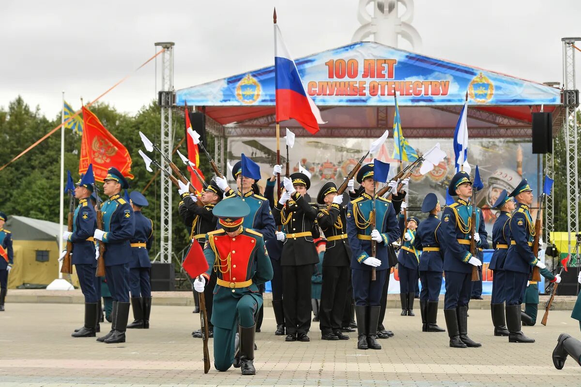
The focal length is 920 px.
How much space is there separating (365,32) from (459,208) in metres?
21.5

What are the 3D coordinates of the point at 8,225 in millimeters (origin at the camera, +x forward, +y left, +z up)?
(32344, 9888, -1129)

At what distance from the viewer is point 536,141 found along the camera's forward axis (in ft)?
83.0

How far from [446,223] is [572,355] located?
3551 millimetres

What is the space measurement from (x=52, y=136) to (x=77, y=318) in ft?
160

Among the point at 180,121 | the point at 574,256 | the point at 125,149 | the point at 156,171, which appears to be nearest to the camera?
the point at 125,149

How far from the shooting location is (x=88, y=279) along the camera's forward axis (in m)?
12.6

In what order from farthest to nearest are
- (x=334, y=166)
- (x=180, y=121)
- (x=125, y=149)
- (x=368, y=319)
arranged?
(x=180, y=121) → (x=334, y=166) → (x=125, y=149) → (x=368, y=319)

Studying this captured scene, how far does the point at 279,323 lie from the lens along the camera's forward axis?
43.1ft

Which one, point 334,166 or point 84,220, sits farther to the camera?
point 334,166

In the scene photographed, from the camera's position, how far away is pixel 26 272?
3259cm

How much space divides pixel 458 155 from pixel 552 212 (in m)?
14.0

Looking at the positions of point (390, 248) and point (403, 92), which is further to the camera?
point (403, 92)

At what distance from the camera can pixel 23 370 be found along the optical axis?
27.7 ft

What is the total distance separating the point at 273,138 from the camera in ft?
98.5

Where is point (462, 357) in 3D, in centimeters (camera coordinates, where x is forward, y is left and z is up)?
(1008, -188, -180)

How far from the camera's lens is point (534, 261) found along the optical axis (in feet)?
38.8

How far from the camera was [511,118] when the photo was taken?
2897 cm

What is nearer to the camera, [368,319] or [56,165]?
[368,319]

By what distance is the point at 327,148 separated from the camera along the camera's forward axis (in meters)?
30.1

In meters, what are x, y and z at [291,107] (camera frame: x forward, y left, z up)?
(12.15, -0.01, 1.14)

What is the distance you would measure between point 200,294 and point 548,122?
747 inches

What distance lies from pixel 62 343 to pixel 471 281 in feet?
17.0
